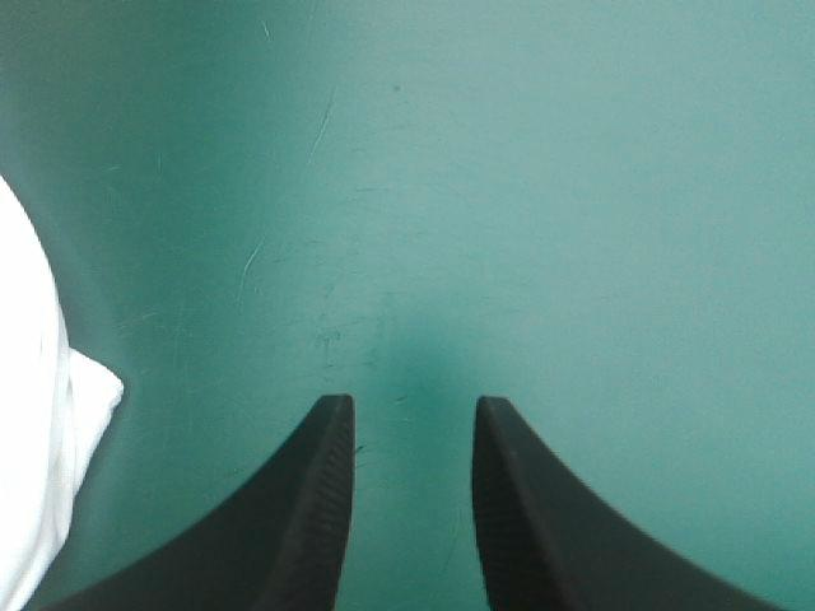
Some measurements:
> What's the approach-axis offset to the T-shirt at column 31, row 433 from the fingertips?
15.4 cm
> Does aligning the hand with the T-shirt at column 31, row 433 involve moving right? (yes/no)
no
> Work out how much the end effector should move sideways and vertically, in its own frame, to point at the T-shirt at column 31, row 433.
18.1 cm to the left, then 10.5 cm down
